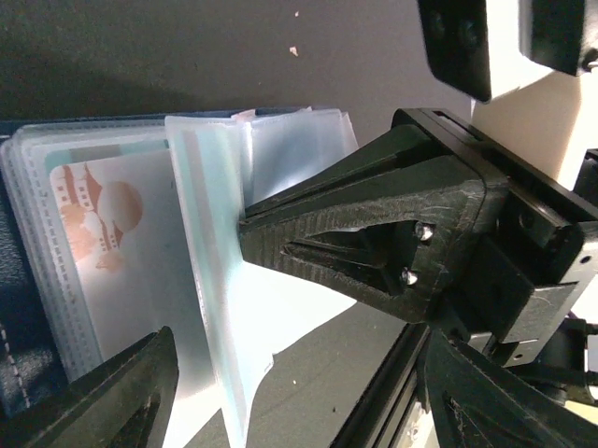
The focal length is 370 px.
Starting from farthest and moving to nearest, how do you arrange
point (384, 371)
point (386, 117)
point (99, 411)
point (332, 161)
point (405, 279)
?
point (384, 371)
point (386, 117)
point (332, 161)
point (405, 279)
point (99, 411)

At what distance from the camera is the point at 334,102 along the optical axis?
206 millimetres

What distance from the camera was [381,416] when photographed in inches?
11.56

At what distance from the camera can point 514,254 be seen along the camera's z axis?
0.368 feet

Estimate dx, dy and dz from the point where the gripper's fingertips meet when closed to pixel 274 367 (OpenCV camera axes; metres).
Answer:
(-0.012, 0.032, 0.075)

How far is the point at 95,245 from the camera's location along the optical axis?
0.098 metres

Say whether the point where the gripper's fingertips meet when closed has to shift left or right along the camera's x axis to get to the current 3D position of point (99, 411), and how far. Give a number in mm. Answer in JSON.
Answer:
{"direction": "left", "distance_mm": 34}

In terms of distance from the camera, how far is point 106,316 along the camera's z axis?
4.02 inches

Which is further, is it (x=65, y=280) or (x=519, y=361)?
(x=519, y=361)

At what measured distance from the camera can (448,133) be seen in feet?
0.448

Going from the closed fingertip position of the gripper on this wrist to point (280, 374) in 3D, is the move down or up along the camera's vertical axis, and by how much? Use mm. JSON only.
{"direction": "down", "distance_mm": 38}

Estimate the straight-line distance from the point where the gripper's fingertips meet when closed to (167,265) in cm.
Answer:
5.3

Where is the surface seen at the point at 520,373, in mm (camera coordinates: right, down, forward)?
(223, 148, 365)

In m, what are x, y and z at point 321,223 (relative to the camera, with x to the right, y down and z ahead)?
(0.007, -0.001, 0.121)

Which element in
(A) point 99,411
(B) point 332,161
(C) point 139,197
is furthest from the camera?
(B) point 332,161

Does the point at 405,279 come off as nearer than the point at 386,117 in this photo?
Yes

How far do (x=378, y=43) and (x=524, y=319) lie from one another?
0.213 metres

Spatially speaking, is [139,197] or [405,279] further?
[405,279]

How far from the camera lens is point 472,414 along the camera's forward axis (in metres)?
0.073

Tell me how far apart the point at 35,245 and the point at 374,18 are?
245mm

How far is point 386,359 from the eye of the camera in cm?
31.2

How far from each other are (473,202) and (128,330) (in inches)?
4.33

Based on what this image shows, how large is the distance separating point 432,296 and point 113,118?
11.8 cm

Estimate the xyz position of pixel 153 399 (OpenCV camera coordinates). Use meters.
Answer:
(-0.033, 0.039, 0.083)

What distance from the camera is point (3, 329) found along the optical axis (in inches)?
3.22

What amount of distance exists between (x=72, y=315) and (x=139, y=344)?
0.027 meters

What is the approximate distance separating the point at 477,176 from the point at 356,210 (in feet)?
0.123
